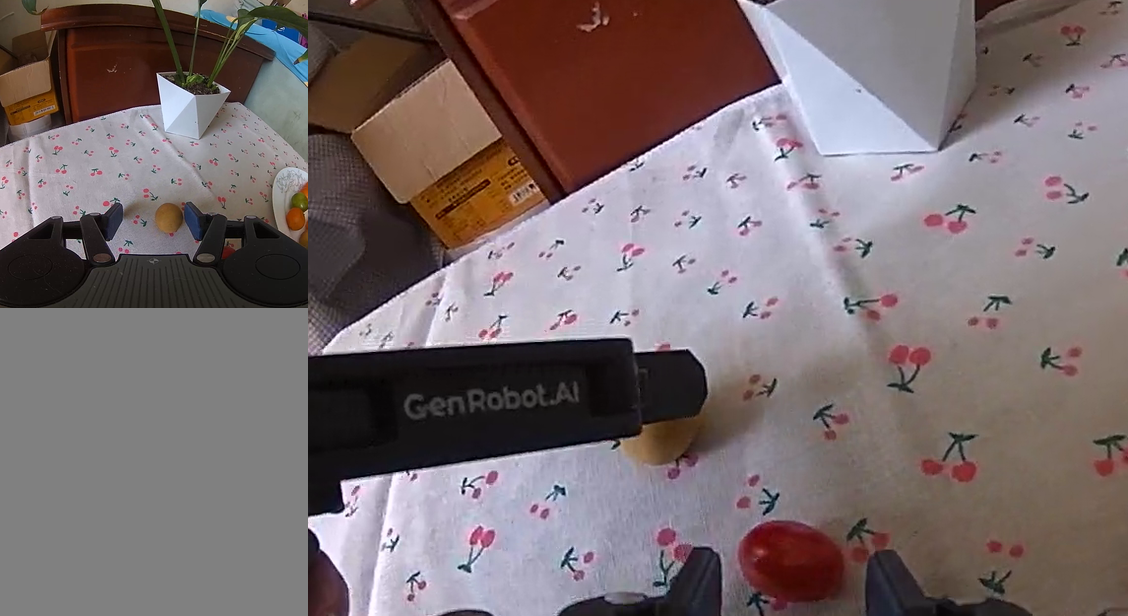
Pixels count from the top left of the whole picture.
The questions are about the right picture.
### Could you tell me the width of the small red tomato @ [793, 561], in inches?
About 1.0 in

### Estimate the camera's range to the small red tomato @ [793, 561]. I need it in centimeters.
About 17.1 cm

